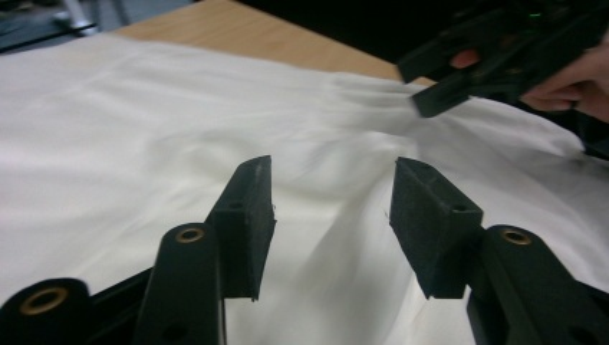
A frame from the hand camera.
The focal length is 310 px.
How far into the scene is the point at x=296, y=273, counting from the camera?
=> The camera is 21.6 centimetres from the point at x=296, y=273.
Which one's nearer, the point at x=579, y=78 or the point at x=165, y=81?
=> Pretty sure it's the point at x=579, y=78.
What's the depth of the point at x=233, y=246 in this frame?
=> 7.6 centimetres.
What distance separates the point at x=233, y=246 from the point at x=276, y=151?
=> It's about 22.6 centimetres.
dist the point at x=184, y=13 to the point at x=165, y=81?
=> Roughly 19.4 centimetres.
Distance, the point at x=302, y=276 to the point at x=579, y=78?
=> About 24.1 centimetres, straight-line.
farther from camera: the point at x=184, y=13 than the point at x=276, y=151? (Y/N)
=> Y.
